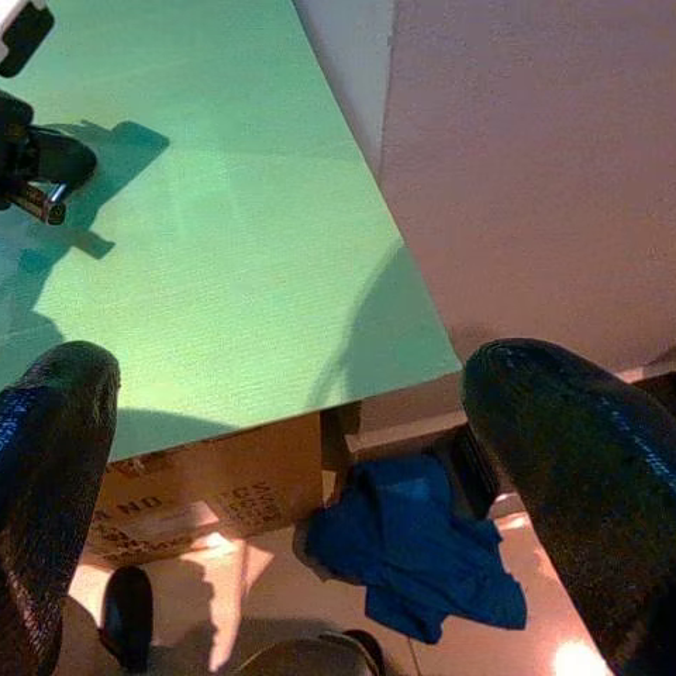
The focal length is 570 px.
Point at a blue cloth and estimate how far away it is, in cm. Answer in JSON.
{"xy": [427, 564], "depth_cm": 70.3}
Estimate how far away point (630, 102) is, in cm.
34.0
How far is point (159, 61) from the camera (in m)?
0.416
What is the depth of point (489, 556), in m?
0.704
